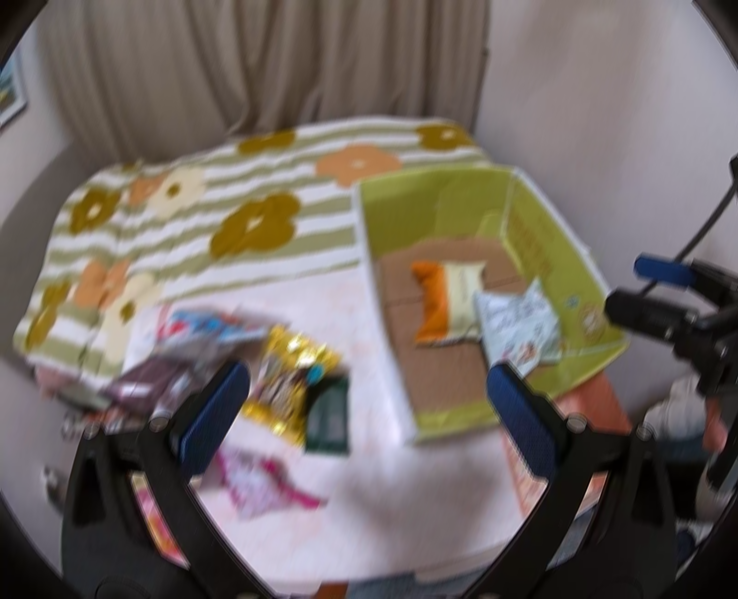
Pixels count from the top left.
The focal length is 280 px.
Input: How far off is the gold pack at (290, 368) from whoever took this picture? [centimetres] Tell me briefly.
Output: Approximately 29.5cm.
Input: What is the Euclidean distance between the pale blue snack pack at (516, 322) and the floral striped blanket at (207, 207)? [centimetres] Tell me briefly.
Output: Close to 95.4cm.
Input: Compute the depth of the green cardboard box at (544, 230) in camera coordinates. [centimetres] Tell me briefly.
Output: About 32.1cm from the camera.
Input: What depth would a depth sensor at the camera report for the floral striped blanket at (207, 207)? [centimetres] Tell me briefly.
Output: Roughly 83.8cm.
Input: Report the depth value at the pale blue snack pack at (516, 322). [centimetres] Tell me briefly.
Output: About 29.0cm from the camera.
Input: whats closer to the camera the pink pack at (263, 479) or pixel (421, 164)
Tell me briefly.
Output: The nearer one is the pink pack at (263, 479).
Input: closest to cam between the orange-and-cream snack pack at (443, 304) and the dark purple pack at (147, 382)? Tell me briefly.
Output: the dark purple pack
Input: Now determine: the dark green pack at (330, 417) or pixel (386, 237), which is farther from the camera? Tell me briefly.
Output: Pixel (386, 237) is farther.
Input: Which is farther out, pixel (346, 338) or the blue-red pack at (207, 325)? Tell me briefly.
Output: Pixel (346, 338) is the farther one.
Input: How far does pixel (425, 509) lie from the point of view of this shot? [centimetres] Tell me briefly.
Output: That's 23.3cm.
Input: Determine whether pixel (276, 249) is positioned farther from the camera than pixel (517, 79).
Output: no
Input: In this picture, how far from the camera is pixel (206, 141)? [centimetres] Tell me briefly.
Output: Close to 115.3cm.
